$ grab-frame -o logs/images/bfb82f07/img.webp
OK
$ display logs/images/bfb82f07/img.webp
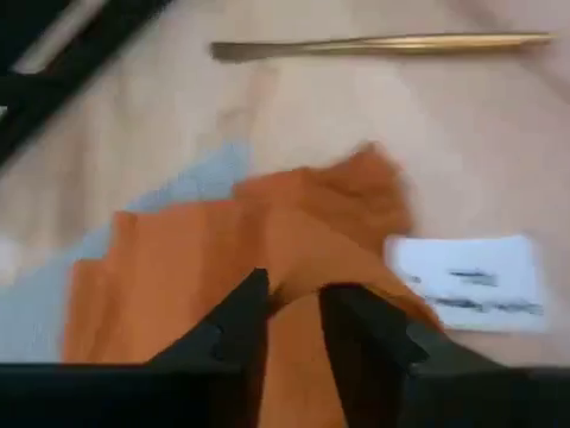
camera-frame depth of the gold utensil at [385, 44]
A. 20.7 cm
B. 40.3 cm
A.
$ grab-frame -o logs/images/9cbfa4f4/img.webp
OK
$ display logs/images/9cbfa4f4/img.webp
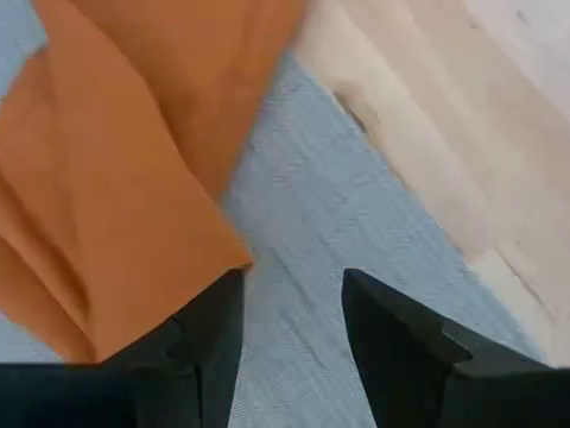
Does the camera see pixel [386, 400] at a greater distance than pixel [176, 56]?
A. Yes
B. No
B.
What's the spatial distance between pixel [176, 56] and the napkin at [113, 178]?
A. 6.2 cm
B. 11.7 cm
A.
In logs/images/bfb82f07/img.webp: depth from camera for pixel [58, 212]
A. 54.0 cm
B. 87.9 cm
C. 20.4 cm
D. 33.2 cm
D.
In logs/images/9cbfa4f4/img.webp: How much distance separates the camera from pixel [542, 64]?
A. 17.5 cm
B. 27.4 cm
A.
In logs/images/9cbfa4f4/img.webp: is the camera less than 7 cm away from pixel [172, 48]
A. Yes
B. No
B.
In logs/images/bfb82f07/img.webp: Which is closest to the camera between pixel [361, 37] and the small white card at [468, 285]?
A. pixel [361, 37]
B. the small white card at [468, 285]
B.
